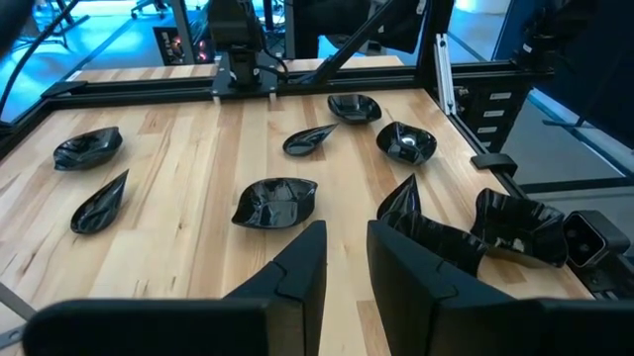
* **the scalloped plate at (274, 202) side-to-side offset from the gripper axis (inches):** left 2.4
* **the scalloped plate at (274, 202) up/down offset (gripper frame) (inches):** down 3.7
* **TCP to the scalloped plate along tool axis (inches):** 9.6
